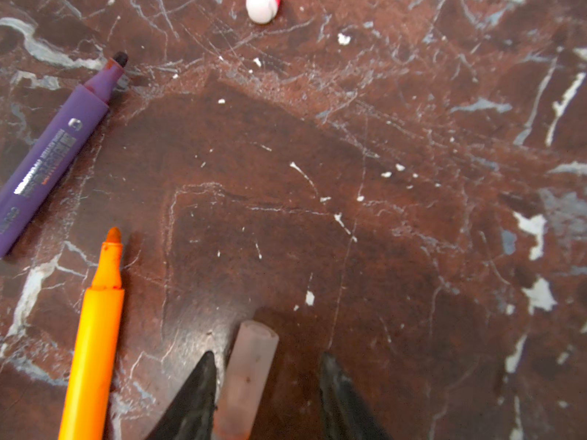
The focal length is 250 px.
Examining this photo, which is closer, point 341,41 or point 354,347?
point 354,347

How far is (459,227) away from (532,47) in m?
0.08

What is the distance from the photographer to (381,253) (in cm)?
10.7

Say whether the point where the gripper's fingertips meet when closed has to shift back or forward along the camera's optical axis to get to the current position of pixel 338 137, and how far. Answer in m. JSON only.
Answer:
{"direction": "forward", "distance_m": 0.023}

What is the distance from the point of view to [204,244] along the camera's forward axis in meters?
0.11

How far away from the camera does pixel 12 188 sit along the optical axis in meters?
0.10

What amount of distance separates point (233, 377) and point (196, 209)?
0.07 meters

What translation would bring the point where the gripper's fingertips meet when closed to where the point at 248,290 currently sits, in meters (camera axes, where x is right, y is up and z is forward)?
(-0.007, 0.022, 0.014)

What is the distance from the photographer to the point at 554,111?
4.44 inches

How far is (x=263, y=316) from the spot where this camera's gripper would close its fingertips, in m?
0.02

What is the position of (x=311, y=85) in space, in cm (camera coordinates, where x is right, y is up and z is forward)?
(0.8, 6.0, 12.0)

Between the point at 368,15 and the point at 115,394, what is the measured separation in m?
0.20

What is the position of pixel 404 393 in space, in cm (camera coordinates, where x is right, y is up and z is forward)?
(4.1, -6.1, 9.8)

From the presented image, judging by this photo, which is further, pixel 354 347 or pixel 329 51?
pixel 329 51

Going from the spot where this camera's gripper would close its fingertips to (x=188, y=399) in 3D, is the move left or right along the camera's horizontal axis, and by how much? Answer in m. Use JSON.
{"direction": "left", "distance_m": 0.017}

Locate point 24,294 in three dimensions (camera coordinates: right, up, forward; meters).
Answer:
(-0.139, -0.036, 0.111)

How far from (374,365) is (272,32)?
0.493 ft

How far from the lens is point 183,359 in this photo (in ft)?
0.34

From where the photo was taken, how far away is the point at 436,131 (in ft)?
0.37

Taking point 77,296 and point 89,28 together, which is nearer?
point 77,296

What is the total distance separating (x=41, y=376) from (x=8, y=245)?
6.4 cm

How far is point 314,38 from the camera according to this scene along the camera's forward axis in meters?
0.12

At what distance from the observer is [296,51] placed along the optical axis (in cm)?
12.3

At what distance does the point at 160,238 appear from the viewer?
0.11m

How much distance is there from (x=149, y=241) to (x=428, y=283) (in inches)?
4.85
